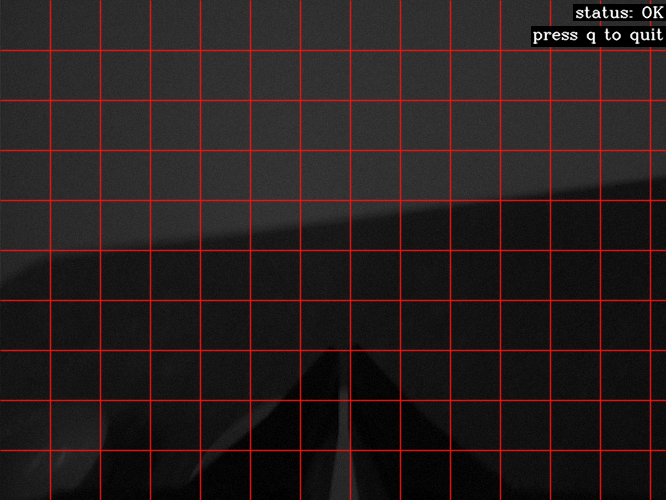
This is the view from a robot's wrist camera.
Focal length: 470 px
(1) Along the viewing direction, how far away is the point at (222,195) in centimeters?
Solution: 83.4 centimetres
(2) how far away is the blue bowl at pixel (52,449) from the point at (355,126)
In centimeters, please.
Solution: 56.0 centimetres
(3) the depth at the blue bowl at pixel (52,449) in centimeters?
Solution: 46.3 centimetres
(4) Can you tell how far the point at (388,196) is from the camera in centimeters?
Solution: 78.1 centimetres
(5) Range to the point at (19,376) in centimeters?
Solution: 61.9 centimetres
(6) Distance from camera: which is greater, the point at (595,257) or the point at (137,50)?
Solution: the point at (137,50)
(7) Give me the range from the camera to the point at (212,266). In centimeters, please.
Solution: 77.6 centimetres
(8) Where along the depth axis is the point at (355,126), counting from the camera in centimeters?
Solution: 72.7 centimetres
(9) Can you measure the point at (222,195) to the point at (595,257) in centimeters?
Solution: 59.2 centimetres
